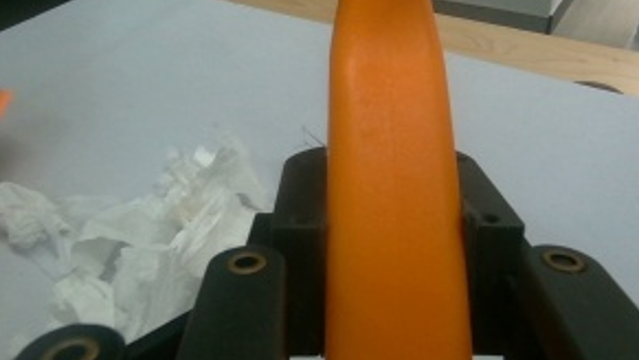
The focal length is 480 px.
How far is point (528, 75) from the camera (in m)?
0.345
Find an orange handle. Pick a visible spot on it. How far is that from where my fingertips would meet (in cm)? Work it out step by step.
Where the fingertips would meet: at (370, 187), depth ≈ 11.2 cm
Orange handle: at (396, 345), depth ≈ 7.0 cm
Ahead = object depth − fingertip depth = 7.0 − 11.2 = -4.2 cm
Right of the fingertips ≈ 0.0 cm
Down from the fingertips ≈ 2.1 cm
Straight-line distance = √(ahead² + right² + down²) = √((-4.2)² + 0.0² + 2.1²) = 4.7 cm
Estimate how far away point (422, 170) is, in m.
0.081
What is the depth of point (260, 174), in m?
0.295
